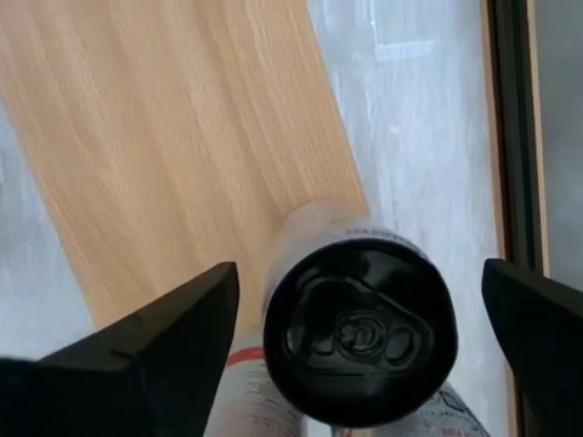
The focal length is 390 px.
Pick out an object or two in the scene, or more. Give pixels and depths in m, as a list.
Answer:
- upright can [360,328]: 0.102 m

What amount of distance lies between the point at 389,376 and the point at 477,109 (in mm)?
256

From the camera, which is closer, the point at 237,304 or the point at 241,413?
the point at 237,304

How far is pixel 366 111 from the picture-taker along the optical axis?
293 mm

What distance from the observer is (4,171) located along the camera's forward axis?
0.302 metres

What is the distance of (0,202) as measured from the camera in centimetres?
30.4

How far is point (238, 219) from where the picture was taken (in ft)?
0.850

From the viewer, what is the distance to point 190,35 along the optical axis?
247mm

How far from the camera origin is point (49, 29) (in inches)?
9.75

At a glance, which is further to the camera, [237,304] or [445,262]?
[445,262]

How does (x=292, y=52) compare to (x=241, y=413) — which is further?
(x=292, y=52)

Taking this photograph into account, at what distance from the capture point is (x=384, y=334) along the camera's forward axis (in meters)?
0.101

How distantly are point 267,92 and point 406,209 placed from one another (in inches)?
5.34

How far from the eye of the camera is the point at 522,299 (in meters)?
0.084

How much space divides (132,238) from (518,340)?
232mm

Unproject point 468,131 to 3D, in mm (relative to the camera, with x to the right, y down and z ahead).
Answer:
(136, -67, 294)

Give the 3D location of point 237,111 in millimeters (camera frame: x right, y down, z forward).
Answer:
(-34, -68, 252)

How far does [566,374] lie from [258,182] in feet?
0.676
